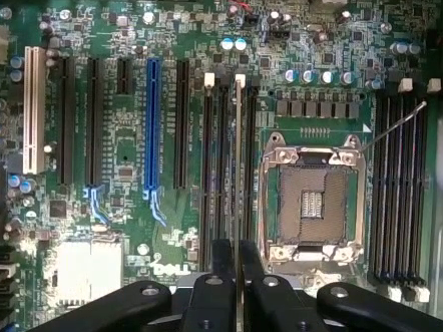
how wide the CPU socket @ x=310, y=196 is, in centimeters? 7.7 centimeters
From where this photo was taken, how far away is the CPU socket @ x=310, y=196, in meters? 0.285 meters
